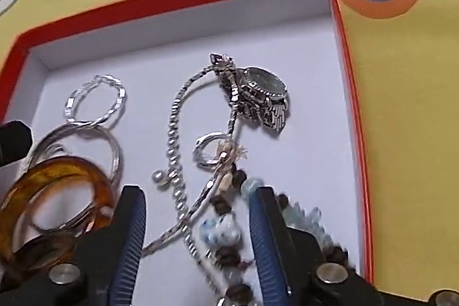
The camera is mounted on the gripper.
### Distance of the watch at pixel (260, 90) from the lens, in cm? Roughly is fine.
~20 cm

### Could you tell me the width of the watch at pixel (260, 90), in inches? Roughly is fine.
~1 in

